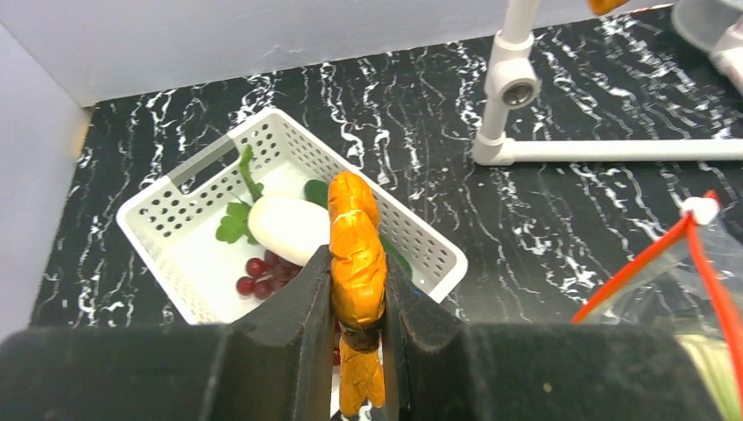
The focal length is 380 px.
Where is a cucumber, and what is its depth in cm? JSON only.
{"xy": [315, 188], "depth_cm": 44.3}
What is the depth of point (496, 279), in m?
0.403
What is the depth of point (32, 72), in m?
0.527
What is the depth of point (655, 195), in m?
0.444
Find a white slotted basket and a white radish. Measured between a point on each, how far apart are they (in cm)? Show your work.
White slotted basket: pixel (168, 218), depth ≈ 42.4 cm
White radish: pixel (287, 221), depth ≈ 33.3 cm
Offset across the image ≈ 15.3 cm
Depth offset = 42.4 - 33.3 = 9.1 cm
Total distance = √(offset across the image² + depth offset²) = √(15.3² + 9.1²) = 17.8 cm
